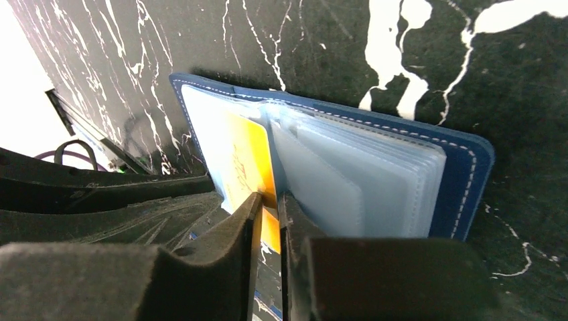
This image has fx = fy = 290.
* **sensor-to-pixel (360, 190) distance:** 4.0 inches.
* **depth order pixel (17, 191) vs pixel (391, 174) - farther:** Pixel (17, 191).
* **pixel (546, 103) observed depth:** 2.5 inches.
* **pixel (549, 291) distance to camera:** 3.3 inches.
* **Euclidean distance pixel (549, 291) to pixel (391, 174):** 2.2 inches.
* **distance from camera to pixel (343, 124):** 4.0 inches.
